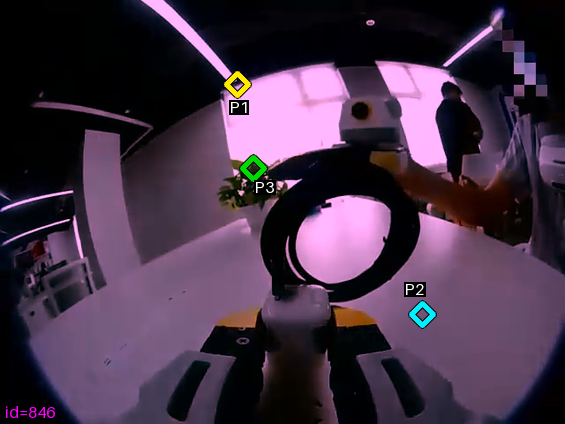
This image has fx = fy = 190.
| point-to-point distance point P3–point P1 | 2.2 m |
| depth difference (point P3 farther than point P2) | 0.7 m |
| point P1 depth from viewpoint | 2.0 m |
